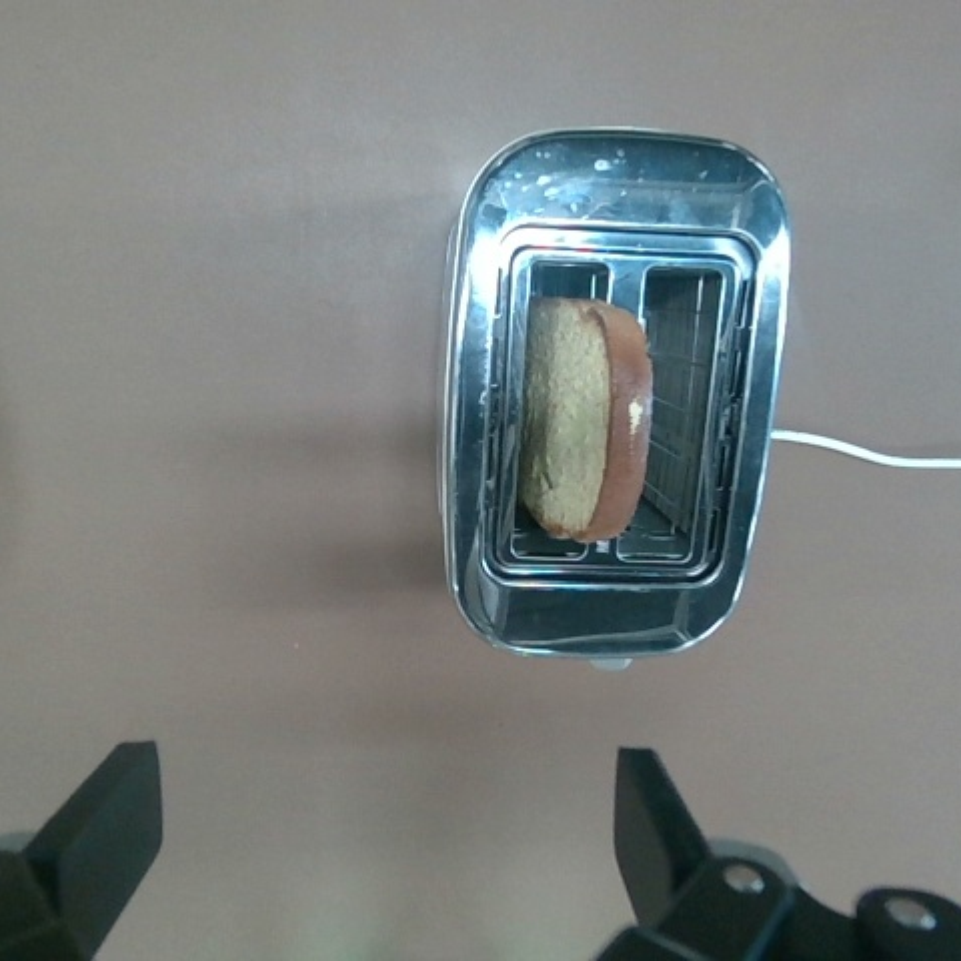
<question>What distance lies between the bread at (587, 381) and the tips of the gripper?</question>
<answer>It's 20.2 centimeters.</answer>
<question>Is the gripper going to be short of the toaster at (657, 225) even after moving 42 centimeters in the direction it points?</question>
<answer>no</answer>
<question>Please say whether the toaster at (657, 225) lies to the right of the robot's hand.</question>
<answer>yes</answer>
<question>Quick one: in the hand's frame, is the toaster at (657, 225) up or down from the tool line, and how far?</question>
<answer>You'd move 15.2 centimeters up.</answer>
